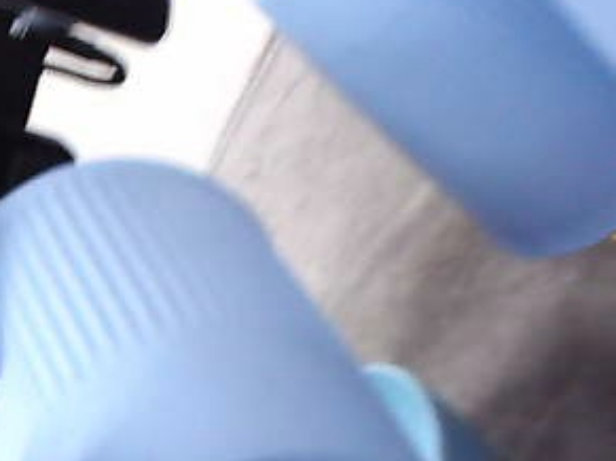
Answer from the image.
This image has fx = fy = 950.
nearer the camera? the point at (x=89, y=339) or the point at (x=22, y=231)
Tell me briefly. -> It's the point at (x=89, y=339).
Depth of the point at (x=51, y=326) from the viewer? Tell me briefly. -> About 15.7 centimetres.
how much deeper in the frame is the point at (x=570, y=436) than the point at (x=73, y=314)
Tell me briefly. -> That's about 14.0 centimetres.
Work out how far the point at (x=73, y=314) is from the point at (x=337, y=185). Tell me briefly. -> Looks like 40.9 centimetres.
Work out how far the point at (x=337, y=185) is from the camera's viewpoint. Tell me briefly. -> The point at (x=337, y=185) sits about 56.0 centimetres away.
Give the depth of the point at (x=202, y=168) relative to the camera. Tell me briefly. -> Looks like 87.4 centimetres.
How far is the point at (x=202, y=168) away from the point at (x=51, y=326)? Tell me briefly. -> Somewhere around 72.3 centimetres.
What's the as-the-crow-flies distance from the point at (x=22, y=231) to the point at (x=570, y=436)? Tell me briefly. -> 19.0 centimetres or so.
